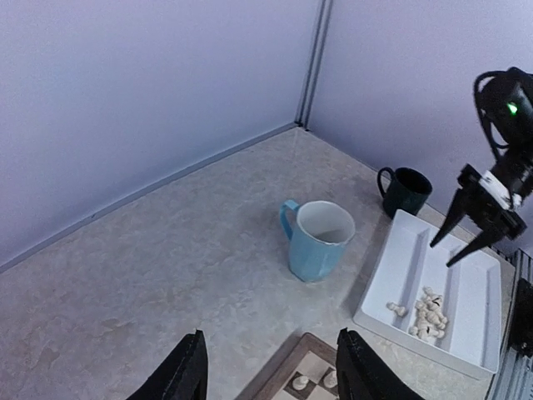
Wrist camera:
Question: Need to know: does aligning with the light-blue mug require a leftward move of the jaws? Yes or no?
Answer: no

Question: How far do I shift left or right to line up with the board near 311,358 in centimeters? No need to be exact. Write numbers in words.
Answer: right six centimetres

Question: how far up or down should you move the gripper, in its own frame, to line up on the board near 311,358 in centimeters? No need to be exact. Write numbers in words.
Answer: down twenty-four centimetres

